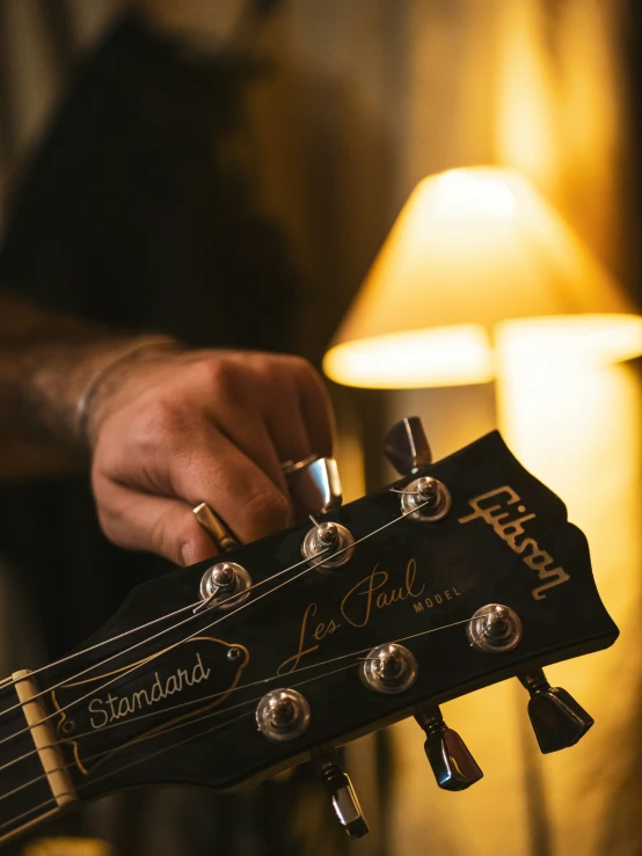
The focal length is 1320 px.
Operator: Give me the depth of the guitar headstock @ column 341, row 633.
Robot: 41.4cm
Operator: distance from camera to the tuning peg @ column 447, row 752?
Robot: 39.5cm
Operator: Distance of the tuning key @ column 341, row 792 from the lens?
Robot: 39.4cm
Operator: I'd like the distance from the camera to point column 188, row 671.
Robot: 40.9cm
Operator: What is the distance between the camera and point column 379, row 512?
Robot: 43.2cm
